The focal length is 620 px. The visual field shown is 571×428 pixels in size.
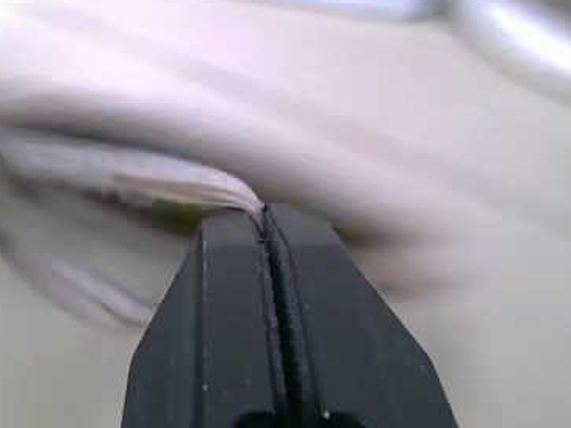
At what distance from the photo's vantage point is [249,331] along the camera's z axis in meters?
0.065

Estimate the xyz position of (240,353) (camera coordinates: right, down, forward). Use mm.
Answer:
(-5, 14, 63)

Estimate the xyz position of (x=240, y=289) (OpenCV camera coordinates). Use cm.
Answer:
(-0.5, 0.9, 7.0)

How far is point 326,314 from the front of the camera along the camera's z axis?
0.069 metres

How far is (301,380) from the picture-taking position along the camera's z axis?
0.062m

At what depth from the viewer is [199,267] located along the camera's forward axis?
75 millimetres

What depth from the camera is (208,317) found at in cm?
6.6

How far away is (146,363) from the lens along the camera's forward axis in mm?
64

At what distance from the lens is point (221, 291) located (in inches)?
2.75

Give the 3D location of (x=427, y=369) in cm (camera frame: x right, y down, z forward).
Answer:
(1.4, 1.6, 6.7)

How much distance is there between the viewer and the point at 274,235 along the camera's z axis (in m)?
0.081

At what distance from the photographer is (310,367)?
0.208ft
